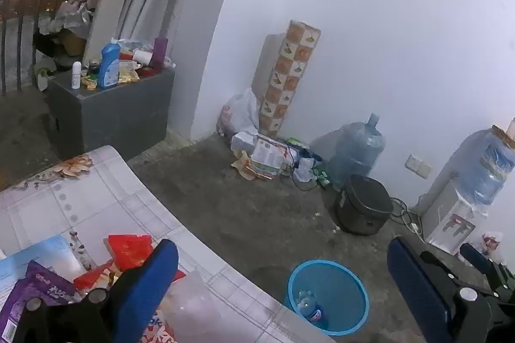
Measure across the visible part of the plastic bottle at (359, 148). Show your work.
Actual size: about 37.3 cm
Endpoints: (327, 165), (383, 136)
Apparent size = sqrt((383 - 327)^2 + (165 - 136)^2) = 63 px
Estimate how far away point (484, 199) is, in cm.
115.9
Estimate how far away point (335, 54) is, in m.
1.468
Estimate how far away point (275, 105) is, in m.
1.593
